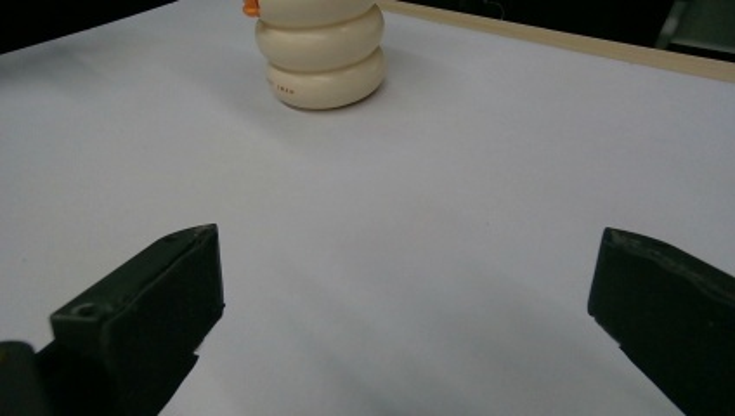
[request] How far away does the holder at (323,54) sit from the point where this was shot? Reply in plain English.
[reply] Roughly 0.271 meters.
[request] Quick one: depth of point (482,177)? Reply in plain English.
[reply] That's 0.240 meters.
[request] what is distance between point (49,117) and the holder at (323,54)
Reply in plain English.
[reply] 0.267 meters or so.
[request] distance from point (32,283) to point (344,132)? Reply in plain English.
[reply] Roughly 0.212 meters in a straight line.
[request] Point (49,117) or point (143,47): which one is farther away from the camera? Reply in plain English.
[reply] Point (143,47) is further away.
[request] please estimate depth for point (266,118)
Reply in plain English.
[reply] About 0.309 meters from the camera.
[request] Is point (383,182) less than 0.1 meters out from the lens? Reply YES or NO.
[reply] NO
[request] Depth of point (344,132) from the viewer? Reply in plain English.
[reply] 0.287 meters.
